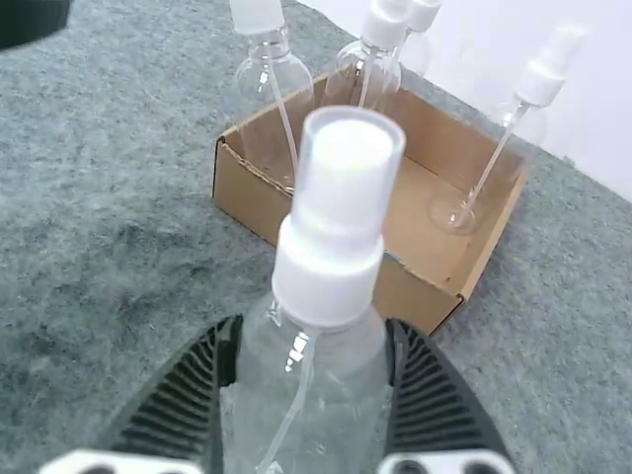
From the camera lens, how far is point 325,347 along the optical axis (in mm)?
110

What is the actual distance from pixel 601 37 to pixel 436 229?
260 millimetres

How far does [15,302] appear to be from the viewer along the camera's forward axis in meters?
0.232

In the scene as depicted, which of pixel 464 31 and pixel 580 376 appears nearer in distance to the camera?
pixel 580 376

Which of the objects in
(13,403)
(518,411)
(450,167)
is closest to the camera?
(13,403)

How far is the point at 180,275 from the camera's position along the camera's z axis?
0.268m

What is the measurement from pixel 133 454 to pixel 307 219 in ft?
0.172

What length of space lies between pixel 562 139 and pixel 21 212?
0.515 meters

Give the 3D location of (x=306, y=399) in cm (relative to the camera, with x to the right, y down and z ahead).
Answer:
(-0.5, 4.2, 11.6)

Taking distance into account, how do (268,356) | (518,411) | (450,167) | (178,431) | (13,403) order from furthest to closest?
1. (450,167)
2. (518,411)
3. (13,403)
4. (268,356)
5. (178,431)

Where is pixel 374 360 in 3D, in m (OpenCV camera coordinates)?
(0.013, 0.032, 0.117)

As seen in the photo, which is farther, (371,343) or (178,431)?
(371,343)

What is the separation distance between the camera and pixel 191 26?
456mm

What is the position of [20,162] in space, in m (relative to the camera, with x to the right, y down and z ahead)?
(-0.195, -0.048, 0.286)

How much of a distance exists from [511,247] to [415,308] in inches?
6.52

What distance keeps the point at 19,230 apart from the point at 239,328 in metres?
0.205

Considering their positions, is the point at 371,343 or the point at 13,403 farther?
the point at 13,403

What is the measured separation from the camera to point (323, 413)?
119mm

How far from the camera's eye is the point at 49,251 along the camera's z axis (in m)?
0.254

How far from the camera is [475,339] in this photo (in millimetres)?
309

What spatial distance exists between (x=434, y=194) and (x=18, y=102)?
1.096 ft

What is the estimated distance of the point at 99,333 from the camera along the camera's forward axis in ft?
0.768

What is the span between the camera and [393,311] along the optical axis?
0.276 metres
